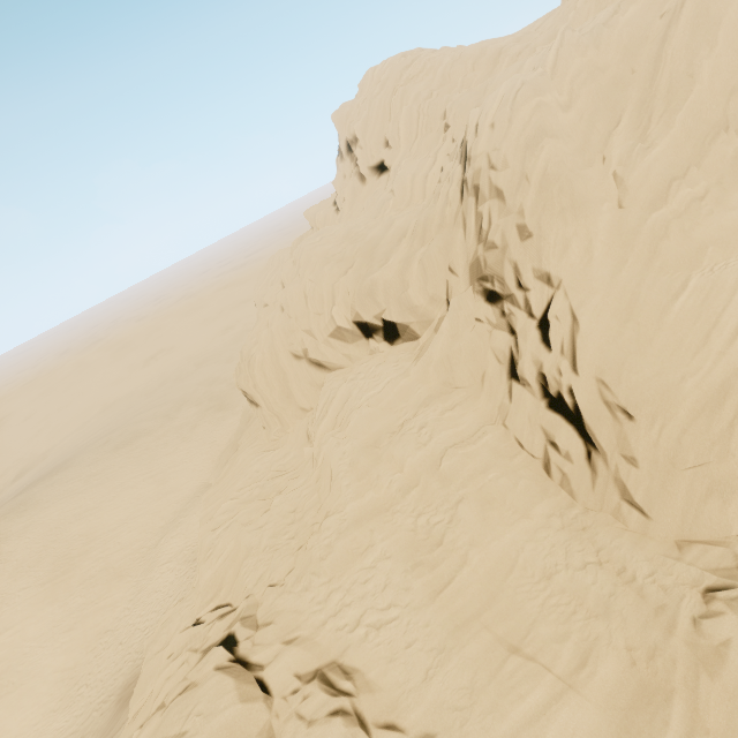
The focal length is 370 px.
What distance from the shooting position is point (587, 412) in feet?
39.5

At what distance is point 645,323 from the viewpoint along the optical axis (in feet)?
38.1

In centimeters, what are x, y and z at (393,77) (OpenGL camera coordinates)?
(163, 1917, -2430)

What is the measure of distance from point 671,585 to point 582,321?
7.71 meters

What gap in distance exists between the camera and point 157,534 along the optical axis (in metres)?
35.0

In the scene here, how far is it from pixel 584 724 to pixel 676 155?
17.6 meters

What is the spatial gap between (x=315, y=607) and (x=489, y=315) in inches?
511

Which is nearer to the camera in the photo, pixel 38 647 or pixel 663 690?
pixel 663 690

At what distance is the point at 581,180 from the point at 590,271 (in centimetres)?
370

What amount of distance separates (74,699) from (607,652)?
34.0 metres

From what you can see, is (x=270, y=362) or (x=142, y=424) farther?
(x=142, y=424)

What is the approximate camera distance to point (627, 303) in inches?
472

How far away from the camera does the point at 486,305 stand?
53.5 ft

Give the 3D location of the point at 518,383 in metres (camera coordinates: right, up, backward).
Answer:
(6.09, -0.59, -15.05)

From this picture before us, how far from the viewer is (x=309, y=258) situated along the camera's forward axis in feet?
65.9

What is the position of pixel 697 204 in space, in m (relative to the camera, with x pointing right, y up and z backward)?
(11.09, 5.56, -12.48)

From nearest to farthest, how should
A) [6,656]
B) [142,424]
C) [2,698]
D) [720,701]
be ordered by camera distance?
[720,701], [2,698], [6,656], [142,424]

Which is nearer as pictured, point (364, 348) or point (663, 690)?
point (663, 690)

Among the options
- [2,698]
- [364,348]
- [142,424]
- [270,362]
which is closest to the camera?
[364,348]

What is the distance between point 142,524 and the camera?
36.4 meters

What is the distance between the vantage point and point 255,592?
43.8 ft

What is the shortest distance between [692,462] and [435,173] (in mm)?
16651

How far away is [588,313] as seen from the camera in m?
12.2
